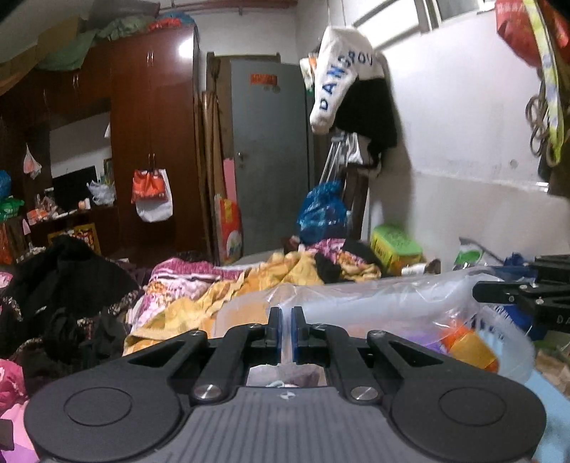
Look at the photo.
Estimate the real-world distance between the spot at x=324, y=219 and the spot at x=180, y=287. Report lengths in metres.
Answer: 0.88 m
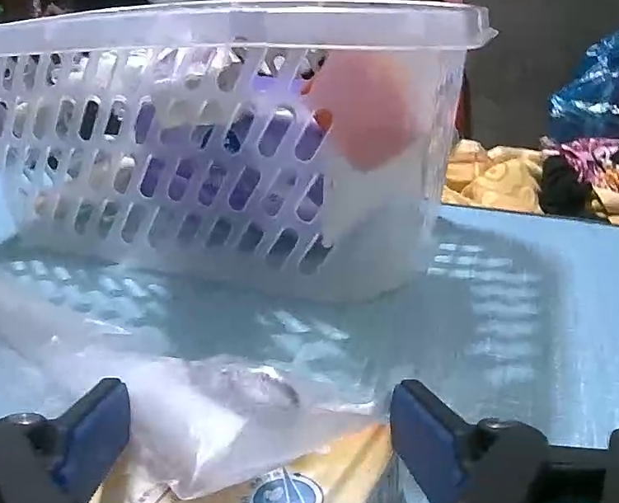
Estimate the real-world distance between the spot at x=6, y=9 and the spot at x=457, y=157. Report lengths in metres.
Answer: 2.64 m
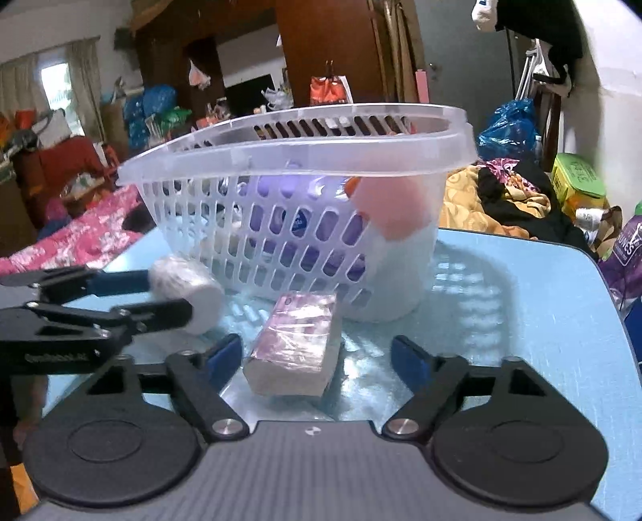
Estimate the real-world distance between the spot at x=227, y=38 and the spot at x=362, y=93. Report lengths in metres.
Answer: 1.72 m
